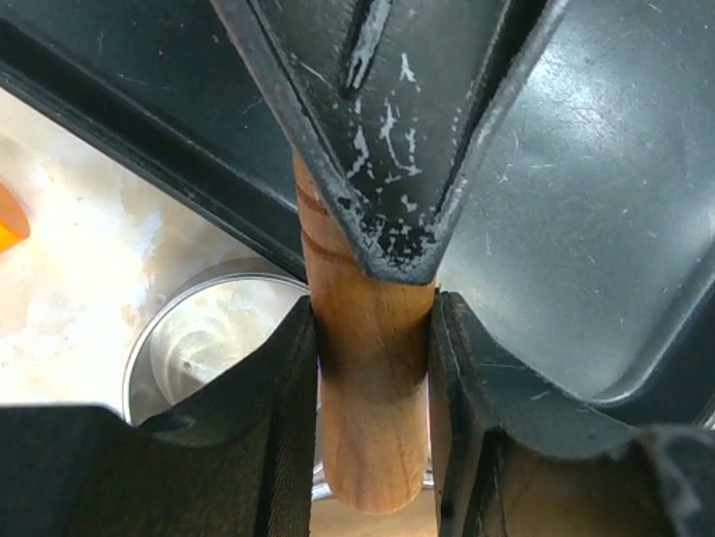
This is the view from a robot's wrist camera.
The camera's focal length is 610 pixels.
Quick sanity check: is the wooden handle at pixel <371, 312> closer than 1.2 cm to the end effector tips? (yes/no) no
